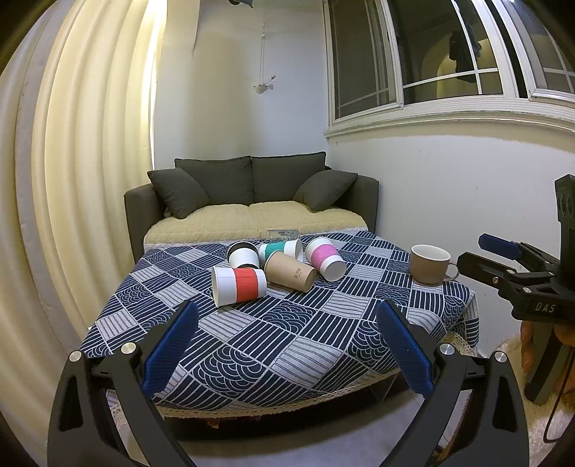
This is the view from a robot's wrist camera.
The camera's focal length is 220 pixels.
The camera is staying still. Which way should the tan mug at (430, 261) move so it's centred from side to side in the photo?
left
In the frame, is the brown paper cup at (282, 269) to the right or to the left of the tan mug?
left
If the blue patterned cloth at (274, 351) stays put, which way does the tan mug go to reach it, right or left?
left
Is the brown paper cup narrow enough to fit between gripper fingers that open to 4 centimetres?
no
